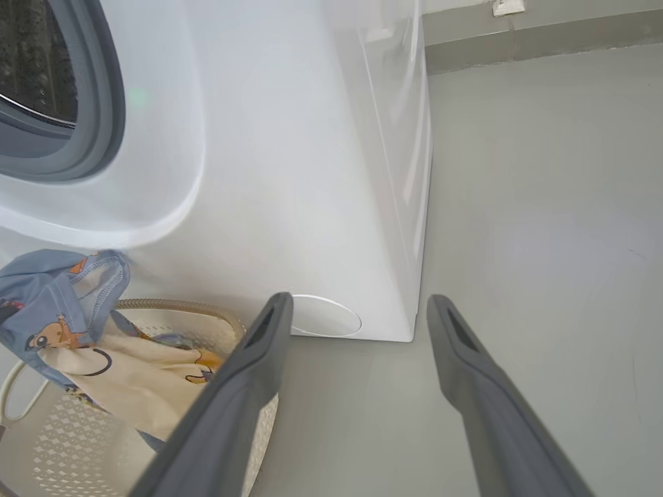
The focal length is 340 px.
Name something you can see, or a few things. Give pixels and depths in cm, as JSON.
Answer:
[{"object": "basket", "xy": [46, 442], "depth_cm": 41.1}, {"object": "skirting board", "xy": [598, 34], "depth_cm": 64.4}]

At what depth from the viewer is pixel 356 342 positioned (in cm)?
45.9

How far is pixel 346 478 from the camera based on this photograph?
36.4cm

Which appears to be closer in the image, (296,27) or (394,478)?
(296,27)

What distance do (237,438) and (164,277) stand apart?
38.7 cm

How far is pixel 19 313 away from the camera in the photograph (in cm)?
29.1

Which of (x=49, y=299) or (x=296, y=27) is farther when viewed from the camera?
(x=49, y=299)

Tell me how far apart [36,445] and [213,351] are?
0.731 feet

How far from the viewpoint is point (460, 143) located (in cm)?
62.9

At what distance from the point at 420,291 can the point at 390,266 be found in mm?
192

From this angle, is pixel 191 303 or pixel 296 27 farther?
pixel 191 303

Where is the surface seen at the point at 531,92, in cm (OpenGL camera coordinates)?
(40.7, 31.8, -65.7)

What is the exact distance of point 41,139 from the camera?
35.0 centimetres

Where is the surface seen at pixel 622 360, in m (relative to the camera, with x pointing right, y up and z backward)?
(0.311, -0.120, -0.339)

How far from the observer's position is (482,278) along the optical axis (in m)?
0.45

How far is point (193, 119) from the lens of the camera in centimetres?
22.1

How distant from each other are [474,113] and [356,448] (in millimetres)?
636

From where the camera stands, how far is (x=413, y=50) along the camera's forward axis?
0.38 meters
